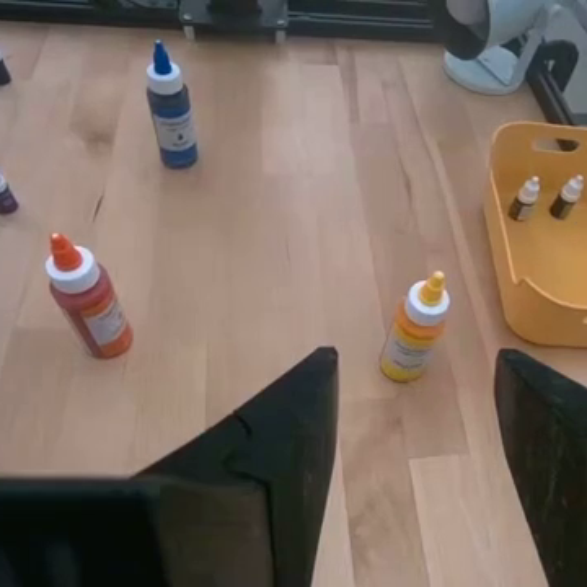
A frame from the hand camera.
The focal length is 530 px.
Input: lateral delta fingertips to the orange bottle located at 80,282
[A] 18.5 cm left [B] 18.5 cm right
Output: A
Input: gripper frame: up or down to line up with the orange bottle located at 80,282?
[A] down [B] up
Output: A
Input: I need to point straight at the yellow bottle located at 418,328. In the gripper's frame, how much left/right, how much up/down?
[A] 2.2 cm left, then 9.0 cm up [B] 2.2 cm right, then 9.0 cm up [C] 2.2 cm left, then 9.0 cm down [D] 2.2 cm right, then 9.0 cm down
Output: D
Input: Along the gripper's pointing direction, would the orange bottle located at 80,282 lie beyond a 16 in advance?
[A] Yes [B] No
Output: B
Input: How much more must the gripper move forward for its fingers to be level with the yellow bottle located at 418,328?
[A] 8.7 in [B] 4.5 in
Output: A
